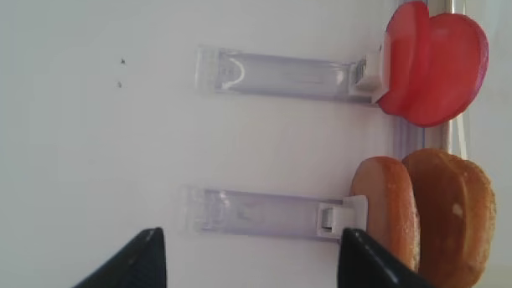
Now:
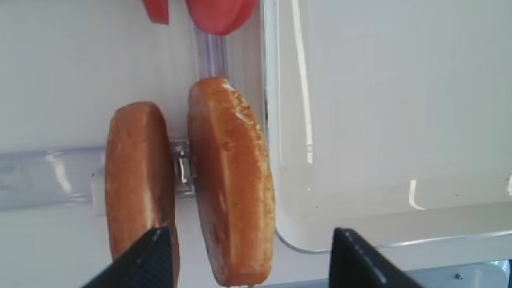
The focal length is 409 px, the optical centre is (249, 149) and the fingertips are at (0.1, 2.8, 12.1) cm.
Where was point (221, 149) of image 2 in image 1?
[459, 175]
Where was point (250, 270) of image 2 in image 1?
[474, 263]
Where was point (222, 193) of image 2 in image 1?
[458, 204]
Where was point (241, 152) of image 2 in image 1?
[473, 179]
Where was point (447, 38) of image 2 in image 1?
out of view
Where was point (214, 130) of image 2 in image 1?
[450, 166]
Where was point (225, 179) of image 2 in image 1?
[464, 192]
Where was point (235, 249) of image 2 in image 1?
[467, 243]
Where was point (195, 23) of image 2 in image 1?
[410, 119]
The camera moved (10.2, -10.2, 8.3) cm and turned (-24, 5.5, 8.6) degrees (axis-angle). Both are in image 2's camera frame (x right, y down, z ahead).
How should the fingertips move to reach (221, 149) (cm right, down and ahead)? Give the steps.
In image 1: (459, 175)
Lens distortion: small
With the camera's turn undone = (459, 175) rotated by (24, -5.5, -8.6) degrees = (414, -31)
Parallax in x = 414 - 221 = 193 px
Pixels from centre = 414 - 249 = 165 px
Depth = (focal length * move right - pixels from centre * move ahead) / parallax = (409 * 10.2 - 165 * 8.3) / 193 = (4171.8 - 1369.5) / 193 = 2802.3 / 193 = 14.5 cm
Right of the camera = (x - centre x) * depth / focal length = (221 - 249) * 14.5 / 409 = -1.0 cm
Down from the camera = (y - centre y) * depth / focal length = (149 - 149) * 14.5 / 409 = 0.0 cm
From the fingertips = (right, down, depth) - fingertips = (-1.0, 0.0, 14.5) - (0.1, 2.8, 12.1) = (-1.1, -2.8, 2.4) cm
Would the fingertips close on that exact spot? no
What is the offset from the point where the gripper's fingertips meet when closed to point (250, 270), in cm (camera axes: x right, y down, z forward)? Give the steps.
In image 1: (474, 263)
Lens distortion: small
With the camera's turn undone = (474, 263) rotated by (24, -5.5, -8.6) degrees = (424, 58)
Parallax in y = 58 - 270 = -212 px
Pixels from centre = 58 - 149 = -91 px
Depth = (focal length * move down - pixels from centre * move ahead) / parallax = (409 * (-10.2) - (-91) * 8.3) / (-212) = (-4171.8 - (-755.3)) / (-212) = -3416.5 / (-212) = 16.1 cm
Right of the camera = (x - centre x) * depth / focal length = (250 - 249) * 16.1 / 409 = 0.0 cm
Down from the camera = (y - centre y) * depth / focal length = (270 - 149) * 16.1 / 409 = 4.8 cm
From the fingertips = (right, down, depth) - fingertips = (0.0, 4.8, 16.1) - (0.1, 2.8, 12.1) = (-0.1, 2.0, 4.0) cm
Would the fingertips close on that exact spot? no
